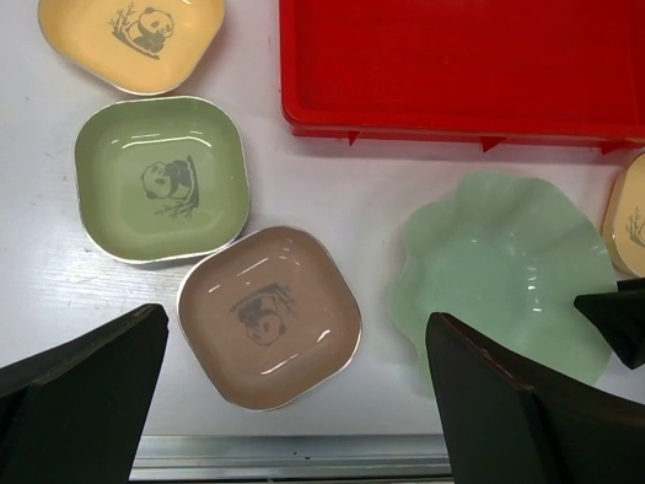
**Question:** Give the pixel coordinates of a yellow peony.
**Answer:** not in view

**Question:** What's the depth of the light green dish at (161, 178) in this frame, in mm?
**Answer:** 446 millimeters

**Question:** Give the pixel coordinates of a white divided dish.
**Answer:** no white divided dish in this image

